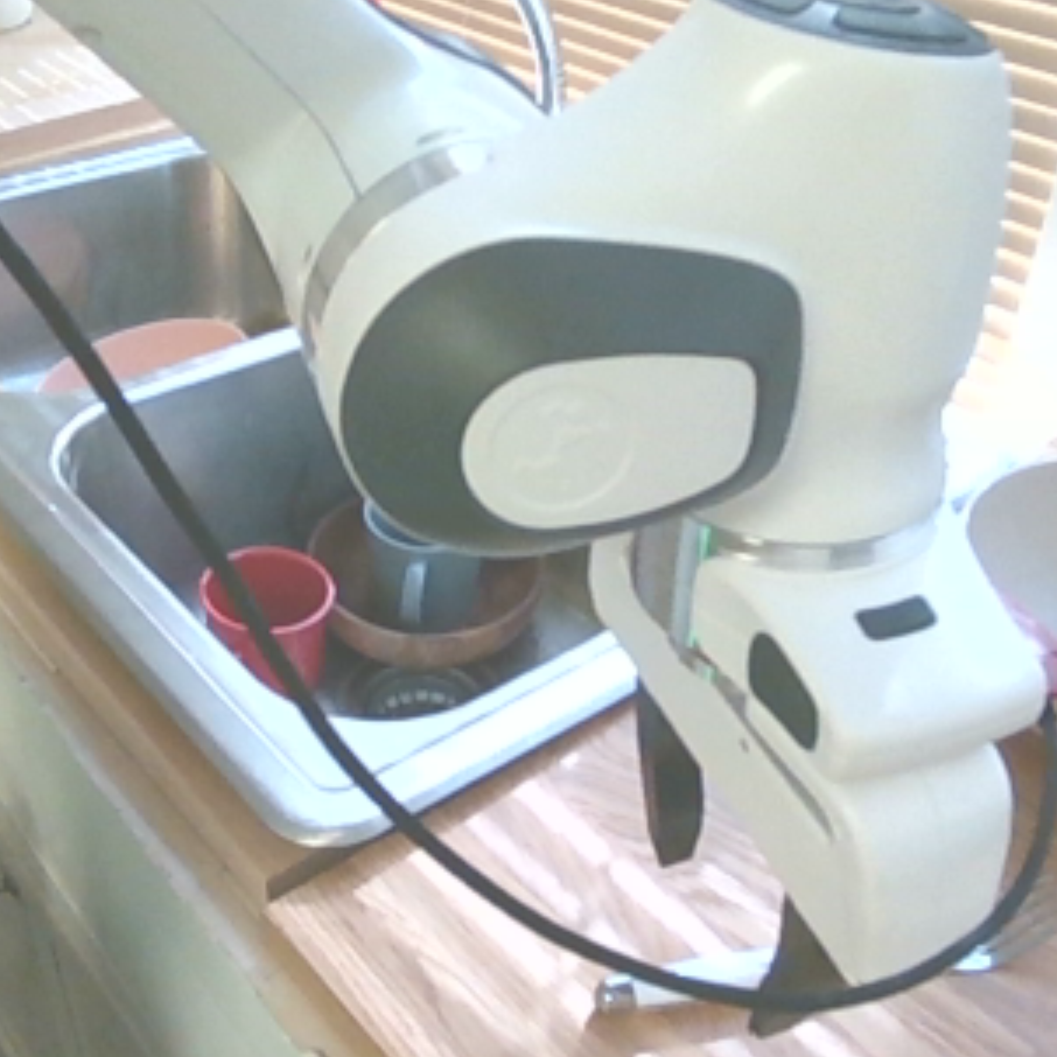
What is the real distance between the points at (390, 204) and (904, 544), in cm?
16.6
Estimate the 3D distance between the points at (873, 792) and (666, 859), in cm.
20.6
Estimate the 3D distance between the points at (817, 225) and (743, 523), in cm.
8.7
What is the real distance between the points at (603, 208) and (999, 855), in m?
0.21
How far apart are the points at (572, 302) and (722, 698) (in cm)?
18.6
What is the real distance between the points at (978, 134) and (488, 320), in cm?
12.0
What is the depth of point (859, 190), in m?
0.31
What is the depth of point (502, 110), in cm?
36.5
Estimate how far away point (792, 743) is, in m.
0.38
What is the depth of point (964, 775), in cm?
36.2
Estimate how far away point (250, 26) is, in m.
0.37
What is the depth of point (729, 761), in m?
0.44
